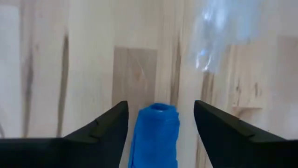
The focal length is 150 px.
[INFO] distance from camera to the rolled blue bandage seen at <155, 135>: 0.134 m
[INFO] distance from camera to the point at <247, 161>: 0.059 m
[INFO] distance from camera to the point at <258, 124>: 0.176 m
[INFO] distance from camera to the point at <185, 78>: 0.163 m
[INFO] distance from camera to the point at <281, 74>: 0.173 m
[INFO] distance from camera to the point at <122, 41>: 0.153 m
